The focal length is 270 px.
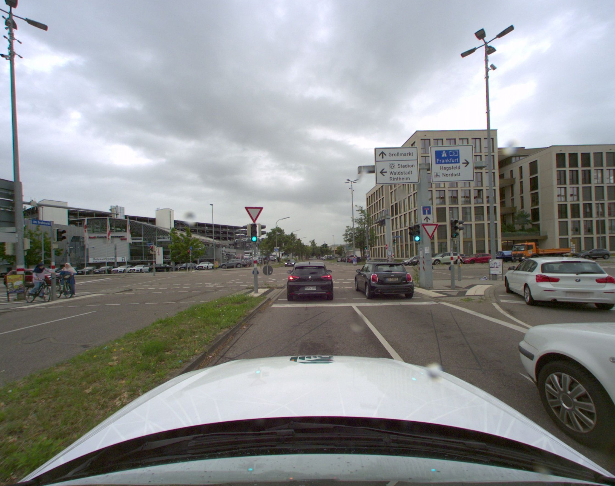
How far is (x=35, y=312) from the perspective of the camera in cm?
878

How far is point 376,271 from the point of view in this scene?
962 centimetres

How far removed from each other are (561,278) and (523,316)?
1765mm

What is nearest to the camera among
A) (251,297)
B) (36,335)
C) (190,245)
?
(36,335)

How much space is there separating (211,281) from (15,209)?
1102 centimetres

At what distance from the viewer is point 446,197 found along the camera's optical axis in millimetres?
54589

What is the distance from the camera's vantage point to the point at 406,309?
762 centimetres

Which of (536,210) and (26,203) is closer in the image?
(26,203)

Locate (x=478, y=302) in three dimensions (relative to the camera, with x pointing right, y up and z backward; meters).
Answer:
(5.41, -1.88, -8.32)

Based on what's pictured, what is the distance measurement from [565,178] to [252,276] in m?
69.5

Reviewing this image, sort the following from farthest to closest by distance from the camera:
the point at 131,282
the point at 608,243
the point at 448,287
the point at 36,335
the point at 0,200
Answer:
the point at 608,243 → the point at 131,282 → the point at 0,200 → the point at 448,287 → the point at 36,335

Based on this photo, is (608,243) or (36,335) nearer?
(36,335)

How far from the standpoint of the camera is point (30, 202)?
1508 centimetres

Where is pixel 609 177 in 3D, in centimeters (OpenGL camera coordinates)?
(6380, 1365, -5670)

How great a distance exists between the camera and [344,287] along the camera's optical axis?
541 inches

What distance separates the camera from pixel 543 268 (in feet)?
24.5

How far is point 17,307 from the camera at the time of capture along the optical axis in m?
10.1

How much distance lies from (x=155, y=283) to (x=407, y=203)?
2124 inches

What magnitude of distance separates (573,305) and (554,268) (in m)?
1.27

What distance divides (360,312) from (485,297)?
17.0 ft

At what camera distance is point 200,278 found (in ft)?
75.1

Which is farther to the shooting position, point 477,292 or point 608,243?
point 608,243

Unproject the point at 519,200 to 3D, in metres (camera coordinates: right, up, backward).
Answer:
(51.19, 10.03, -64.85)
